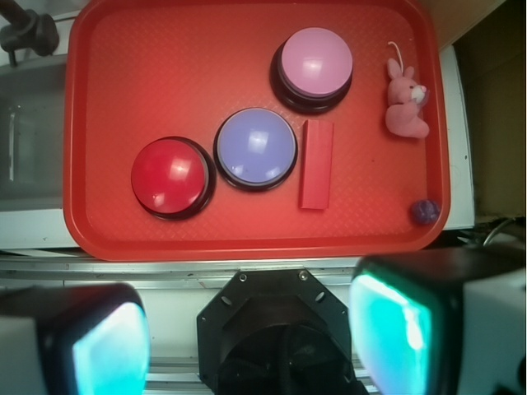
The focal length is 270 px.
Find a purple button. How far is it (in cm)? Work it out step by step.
Pixel: (255, 148)
Edge pixels: (215, 148), (296, 148)
Size in pixels = 296 - 215 = 81 px
Actual size ≈ 7.6 cm
Depth = focal length * actual size / size in pixels = 270 * 7.6 / 81 = 25.3 cm
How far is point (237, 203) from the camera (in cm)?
27.7
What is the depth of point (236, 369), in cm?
18.9
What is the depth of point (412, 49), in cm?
28.3
